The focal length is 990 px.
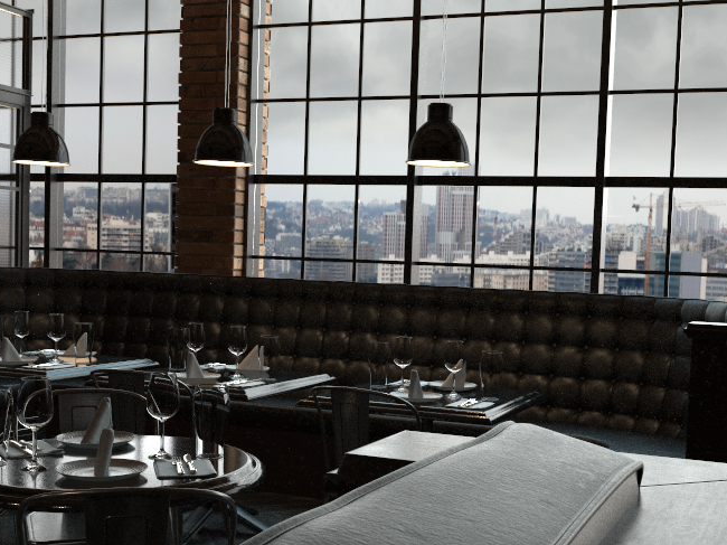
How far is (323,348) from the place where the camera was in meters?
6.07

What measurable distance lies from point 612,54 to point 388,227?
1790 millimetres

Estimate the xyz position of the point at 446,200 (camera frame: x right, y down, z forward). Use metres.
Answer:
(0.54, -0.46, 6.41)

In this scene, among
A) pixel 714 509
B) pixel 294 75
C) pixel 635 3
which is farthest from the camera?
pixel 294 75

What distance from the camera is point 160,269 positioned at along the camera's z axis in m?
7.34

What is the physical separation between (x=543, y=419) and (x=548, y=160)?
1.67 metres

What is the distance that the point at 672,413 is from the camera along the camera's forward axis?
16.3 ft

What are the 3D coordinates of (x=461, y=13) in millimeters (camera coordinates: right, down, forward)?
(625, -1639, 6361)

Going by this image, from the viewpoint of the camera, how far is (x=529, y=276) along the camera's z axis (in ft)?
20.2

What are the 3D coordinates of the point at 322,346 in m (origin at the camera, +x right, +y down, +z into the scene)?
(-0.25, 0.45, 6.07)

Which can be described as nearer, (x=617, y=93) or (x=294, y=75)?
(x=617, y=93)

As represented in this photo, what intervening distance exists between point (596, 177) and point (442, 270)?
1165mm

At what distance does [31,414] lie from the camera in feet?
8.69

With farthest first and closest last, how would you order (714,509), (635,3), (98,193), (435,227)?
(98,193)
(435,227)
(635,3)
(714,509)

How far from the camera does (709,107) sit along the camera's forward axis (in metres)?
5.72

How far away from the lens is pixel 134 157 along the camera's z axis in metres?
7.43

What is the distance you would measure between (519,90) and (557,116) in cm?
30

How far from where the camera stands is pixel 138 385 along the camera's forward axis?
4.17 m

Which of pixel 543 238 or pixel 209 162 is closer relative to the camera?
pixel 209 162

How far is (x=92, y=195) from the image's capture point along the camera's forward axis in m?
7.59

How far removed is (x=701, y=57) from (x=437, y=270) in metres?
2.06

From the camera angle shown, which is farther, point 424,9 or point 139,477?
point 424,9

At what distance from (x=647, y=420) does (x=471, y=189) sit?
196cm
